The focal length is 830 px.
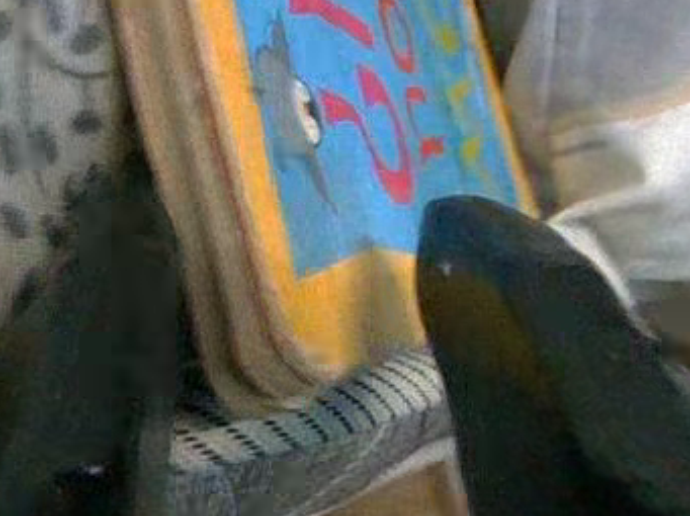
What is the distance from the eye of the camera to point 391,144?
0.150 m

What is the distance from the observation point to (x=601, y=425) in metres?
0.066

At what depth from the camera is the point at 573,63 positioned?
0.260 m

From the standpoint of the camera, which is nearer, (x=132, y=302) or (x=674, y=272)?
(x=132, y=302)

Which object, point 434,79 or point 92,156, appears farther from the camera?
point 434,79

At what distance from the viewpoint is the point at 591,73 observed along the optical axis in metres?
0.258

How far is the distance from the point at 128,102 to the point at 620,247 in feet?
0.647

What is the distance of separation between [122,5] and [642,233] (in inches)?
7.87

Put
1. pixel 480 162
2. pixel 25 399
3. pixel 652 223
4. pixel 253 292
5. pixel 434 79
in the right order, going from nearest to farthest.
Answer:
1. pixel 25 399
2. pixel 253 292
3. pixel 434 79
4. pixel 480 162
5. pixel 652 223

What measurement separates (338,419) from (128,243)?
0.160ft

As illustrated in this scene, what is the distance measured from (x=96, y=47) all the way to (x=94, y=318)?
39mm

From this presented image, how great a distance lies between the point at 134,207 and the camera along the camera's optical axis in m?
0.091

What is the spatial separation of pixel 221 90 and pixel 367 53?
6.3cm

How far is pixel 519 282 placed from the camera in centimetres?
7.9

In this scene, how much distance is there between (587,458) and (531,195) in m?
0.209

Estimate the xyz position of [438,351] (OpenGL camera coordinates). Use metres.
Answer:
(0.011, -0.011, -0.101)

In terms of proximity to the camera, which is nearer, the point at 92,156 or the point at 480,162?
the point at 92,156

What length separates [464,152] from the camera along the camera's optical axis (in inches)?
8.20

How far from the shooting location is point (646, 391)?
68 mm

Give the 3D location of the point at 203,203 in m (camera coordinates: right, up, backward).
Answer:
(-0.016, 0.006, -0.092)

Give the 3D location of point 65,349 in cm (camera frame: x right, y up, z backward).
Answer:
(-2.4, -0.8, -6.9)

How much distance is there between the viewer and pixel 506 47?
27.6 centimetres

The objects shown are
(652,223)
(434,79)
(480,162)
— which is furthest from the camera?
(652,223)
